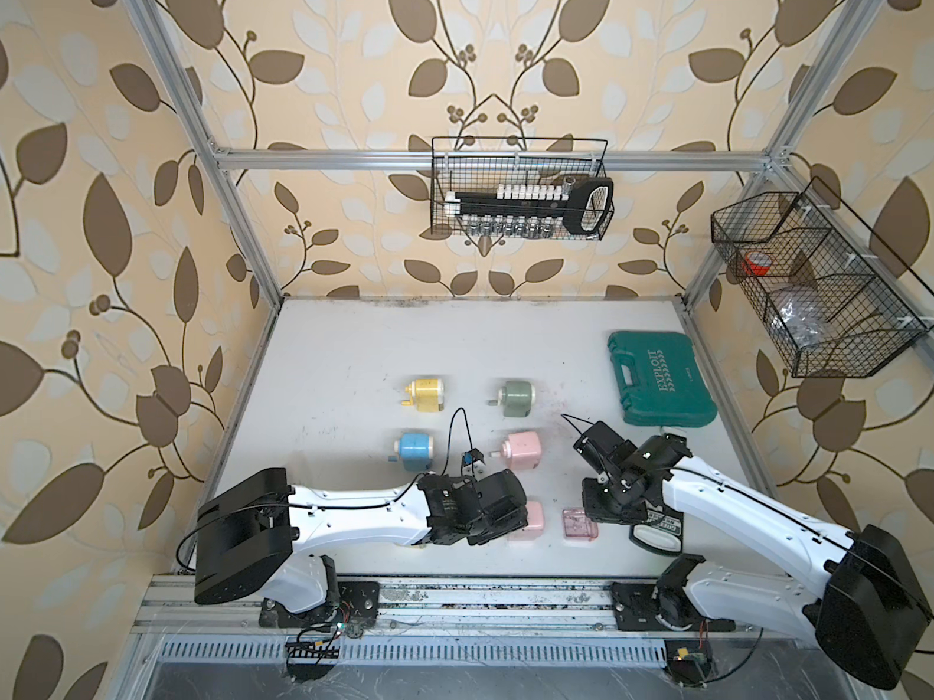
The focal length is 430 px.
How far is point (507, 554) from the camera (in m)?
0.821
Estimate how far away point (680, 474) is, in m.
0.551
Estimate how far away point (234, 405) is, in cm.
107.3
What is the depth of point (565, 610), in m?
0.763
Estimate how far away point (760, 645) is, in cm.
71.5
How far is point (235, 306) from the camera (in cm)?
108.2
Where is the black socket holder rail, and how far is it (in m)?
(584, 202), 0.846 m
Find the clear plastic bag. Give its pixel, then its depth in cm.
(790, 319), 71.4 cm
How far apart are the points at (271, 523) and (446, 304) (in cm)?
81.5
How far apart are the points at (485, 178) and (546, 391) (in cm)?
50.6
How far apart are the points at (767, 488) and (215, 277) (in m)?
1.318
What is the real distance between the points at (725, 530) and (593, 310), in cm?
76.4
